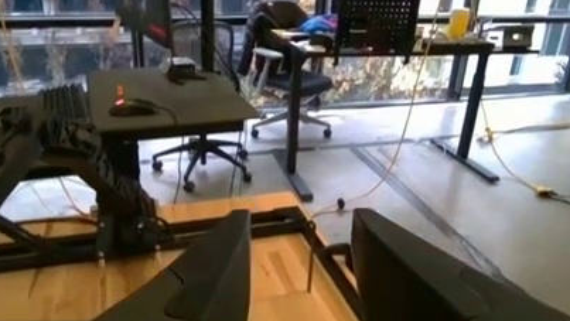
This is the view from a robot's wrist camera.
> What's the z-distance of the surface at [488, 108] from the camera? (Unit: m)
5.054m.
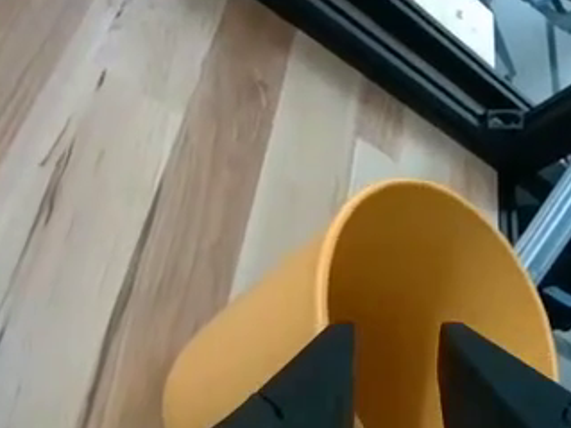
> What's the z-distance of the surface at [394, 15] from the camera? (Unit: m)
0.394m.
